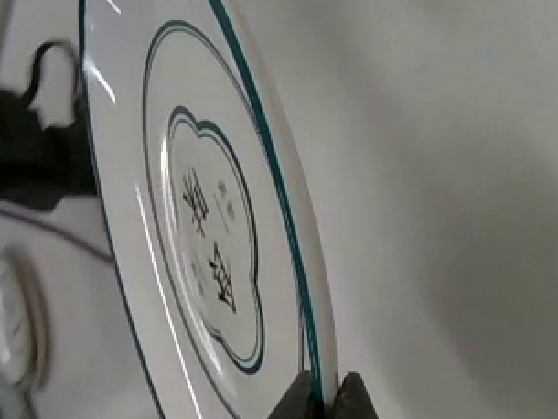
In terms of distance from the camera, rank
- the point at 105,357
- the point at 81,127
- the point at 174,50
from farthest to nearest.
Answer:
the point at 105,357 → the point at 81,127 → the point at 174,50

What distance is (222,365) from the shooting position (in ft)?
0.70

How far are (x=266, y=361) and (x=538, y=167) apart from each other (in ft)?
0.68

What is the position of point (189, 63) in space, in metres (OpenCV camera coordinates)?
(-0.022, -0.036, 0.190)

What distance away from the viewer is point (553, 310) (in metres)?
0.33

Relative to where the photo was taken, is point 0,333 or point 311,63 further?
point 0,333

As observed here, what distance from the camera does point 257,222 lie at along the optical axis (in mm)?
174

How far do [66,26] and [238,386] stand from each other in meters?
0.62

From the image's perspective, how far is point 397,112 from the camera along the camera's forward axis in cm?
41.0

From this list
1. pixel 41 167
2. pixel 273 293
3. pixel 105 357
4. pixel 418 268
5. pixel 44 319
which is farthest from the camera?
pixel 44 319

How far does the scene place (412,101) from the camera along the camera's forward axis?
401mm

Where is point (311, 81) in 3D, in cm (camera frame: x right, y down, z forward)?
(2.2, -7.9, 46.8)

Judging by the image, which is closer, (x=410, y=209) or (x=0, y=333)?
(x=410, y=209)

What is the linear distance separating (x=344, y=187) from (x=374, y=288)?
65 millimetres

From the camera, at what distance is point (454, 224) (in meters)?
0.38

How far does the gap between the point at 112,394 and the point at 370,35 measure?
0.47 meters

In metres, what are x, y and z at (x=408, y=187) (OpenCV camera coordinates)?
(0.074, -0.012, 0.404)

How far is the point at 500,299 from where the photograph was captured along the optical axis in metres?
0.35

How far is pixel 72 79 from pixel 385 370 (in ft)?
1.53

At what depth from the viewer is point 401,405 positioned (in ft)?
1.35

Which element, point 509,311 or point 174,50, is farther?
point 509,311

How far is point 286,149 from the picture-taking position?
0.454 feet

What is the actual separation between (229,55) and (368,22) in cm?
27.8
